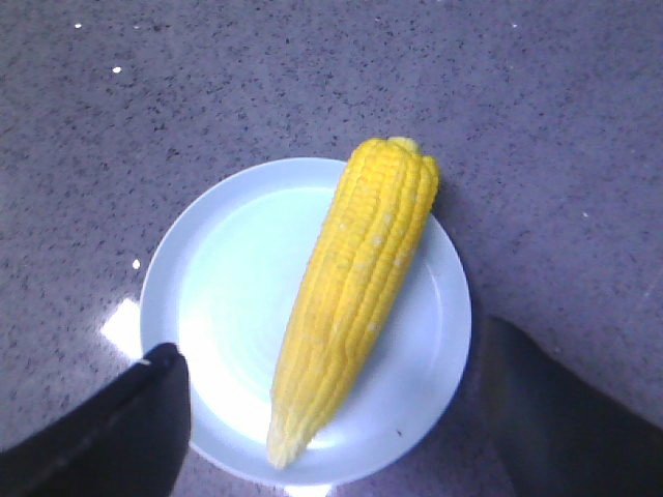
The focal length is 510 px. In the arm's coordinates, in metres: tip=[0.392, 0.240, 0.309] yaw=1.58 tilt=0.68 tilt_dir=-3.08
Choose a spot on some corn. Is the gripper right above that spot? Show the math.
Corn: at (374, 225)
Spot straight below the gripper: (355, 393)
Gap right in the picture ≈ 0.013 m
Gap up in the picture ≈ 0.078 m
Picture right, in the arm's axes = (cos(yaw), sin(yaw)) = (cos(1.58), sin(1.58)) = (-0.009, 1.000)
Picture up, in the arm's axes = (-sin(yaw), cos(yaw)) = (-1.000, -0.009)
Move = gap right × picture right + gap up × picture up = 0.013 × (-0.009, 1.000) + 0.078 × (-1.000, -0.009) = (-0.078, 0.012) m
New position = tip + move = (0.392, 0.240) + (-0.078, 0.012) = (0.314, 0.252) m
Length of the move = √((-0.078)² + 0.012²) = 0.079 m
Lined up (within 0.02 m)? 0.079 ≥ 0.02, so no
